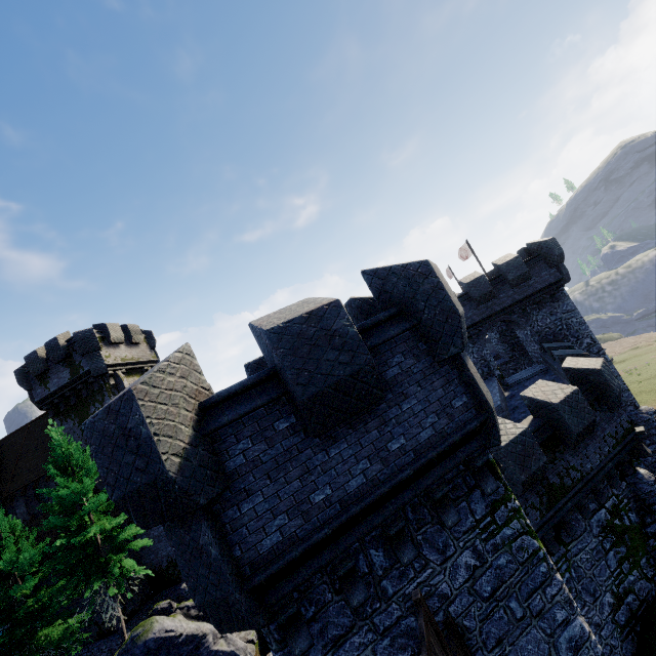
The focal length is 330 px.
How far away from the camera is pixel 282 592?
4590 mm

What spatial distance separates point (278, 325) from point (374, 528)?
352cm

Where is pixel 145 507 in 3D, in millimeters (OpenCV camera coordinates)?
(-2519, 2477, 4516)

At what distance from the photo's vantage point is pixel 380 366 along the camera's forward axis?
584 cm

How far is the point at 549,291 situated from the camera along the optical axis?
72.1ft

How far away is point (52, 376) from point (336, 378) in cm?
3009

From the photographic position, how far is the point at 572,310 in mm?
22016

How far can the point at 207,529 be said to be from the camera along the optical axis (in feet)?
14.5

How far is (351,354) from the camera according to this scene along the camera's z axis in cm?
519

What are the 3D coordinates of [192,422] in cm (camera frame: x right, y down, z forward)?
(-195, 136, 471)

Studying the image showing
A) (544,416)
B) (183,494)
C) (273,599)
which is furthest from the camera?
(544,416)

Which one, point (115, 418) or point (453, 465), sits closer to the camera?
point (115, 418)

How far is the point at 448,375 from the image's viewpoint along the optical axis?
613 centimetres

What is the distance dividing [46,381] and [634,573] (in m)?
36.6

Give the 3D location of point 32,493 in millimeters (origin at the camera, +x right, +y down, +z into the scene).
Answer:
(-23807, 13327, 26406)

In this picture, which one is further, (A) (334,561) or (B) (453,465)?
(B) (453,465)

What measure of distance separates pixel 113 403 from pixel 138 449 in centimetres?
72

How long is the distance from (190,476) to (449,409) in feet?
14.3

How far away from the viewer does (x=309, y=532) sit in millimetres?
4824

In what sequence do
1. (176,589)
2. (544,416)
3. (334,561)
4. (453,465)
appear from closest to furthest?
1. (334,561)
2. (453,465)
3. (544,416)
4. (176,589)

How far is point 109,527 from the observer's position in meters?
18.5

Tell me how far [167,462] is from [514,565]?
6273 mm
